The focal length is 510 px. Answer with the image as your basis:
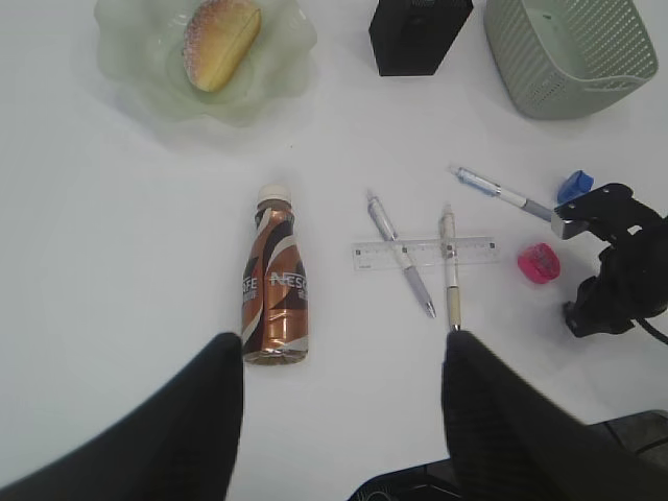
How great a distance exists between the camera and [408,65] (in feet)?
1.982

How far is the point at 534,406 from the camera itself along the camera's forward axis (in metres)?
0.085

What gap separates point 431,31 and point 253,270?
1.060 ft

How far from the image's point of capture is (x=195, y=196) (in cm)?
50.7

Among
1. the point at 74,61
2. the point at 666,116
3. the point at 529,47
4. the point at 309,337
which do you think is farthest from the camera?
the point at 666,116

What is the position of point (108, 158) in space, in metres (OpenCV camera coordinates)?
(-0.220, -0.073, 0.502)

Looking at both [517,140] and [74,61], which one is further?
[517,140]

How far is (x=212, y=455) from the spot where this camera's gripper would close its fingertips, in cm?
3.7

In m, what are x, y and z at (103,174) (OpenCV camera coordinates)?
(-0.221, -0.056, 0.495)

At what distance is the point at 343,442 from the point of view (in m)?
0.451

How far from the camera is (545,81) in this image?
1.881ft

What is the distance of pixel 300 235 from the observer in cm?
51.5

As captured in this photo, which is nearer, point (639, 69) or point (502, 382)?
point (502, 382)

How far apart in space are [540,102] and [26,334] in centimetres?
57.6

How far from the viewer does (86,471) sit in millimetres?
67

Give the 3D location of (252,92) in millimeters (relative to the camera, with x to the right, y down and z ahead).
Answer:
(-90, -155, 564)

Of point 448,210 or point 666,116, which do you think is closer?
point 448,210

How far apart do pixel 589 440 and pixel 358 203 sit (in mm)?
473

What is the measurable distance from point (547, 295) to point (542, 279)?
22 millimetres

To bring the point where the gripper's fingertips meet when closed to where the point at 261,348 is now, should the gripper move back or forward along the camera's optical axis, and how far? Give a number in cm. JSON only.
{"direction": "forward", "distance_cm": 29.3}

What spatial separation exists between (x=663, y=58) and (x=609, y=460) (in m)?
0.841

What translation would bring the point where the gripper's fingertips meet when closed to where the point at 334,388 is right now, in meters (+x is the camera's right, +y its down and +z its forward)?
(-0.002, 0.109, 0.345)

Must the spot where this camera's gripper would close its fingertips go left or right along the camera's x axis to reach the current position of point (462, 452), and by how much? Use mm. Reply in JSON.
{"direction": "right", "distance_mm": 24}

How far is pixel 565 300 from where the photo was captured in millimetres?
554

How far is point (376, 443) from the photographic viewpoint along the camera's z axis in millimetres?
457

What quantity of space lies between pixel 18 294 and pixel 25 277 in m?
0.016

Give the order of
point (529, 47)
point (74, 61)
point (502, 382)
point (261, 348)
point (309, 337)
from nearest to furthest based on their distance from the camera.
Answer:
point (502, 382) → point (261, 348) → point (309, 337) → point (74, 61) → point (529, 47)
